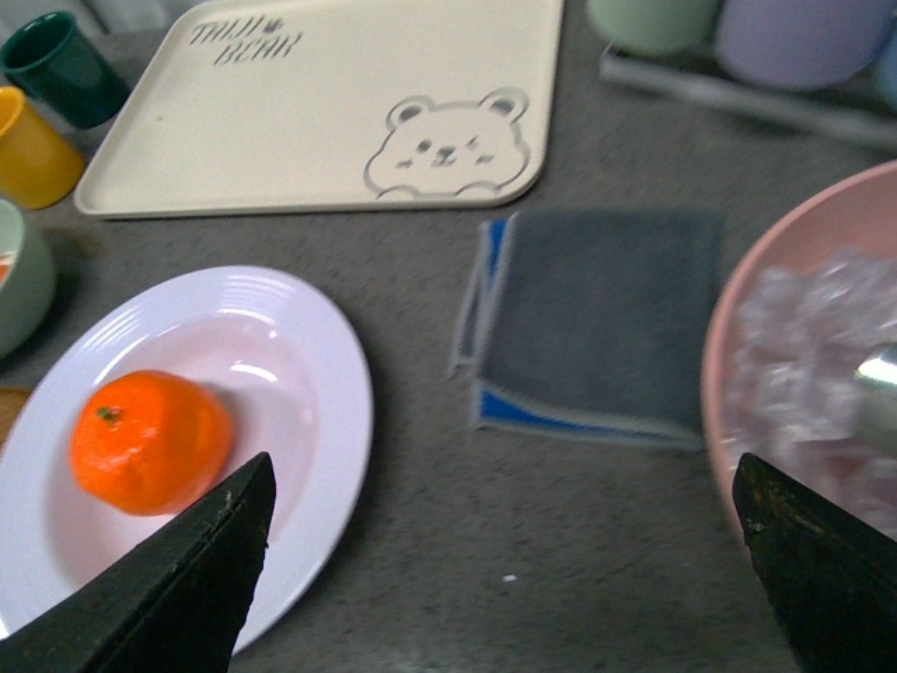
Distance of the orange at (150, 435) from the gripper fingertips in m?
0.226
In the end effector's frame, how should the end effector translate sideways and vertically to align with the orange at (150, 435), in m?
left by 0.152, down by 0.102
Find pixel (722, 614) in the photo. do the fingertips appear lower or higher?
higher
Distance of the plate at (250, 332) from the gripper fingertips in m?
0.267
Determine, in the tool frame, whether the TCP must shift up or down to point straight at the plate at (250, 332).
down
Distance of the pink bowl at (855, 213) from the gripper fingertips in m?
0.192
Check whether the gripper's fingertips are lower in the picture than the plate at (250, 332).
yes
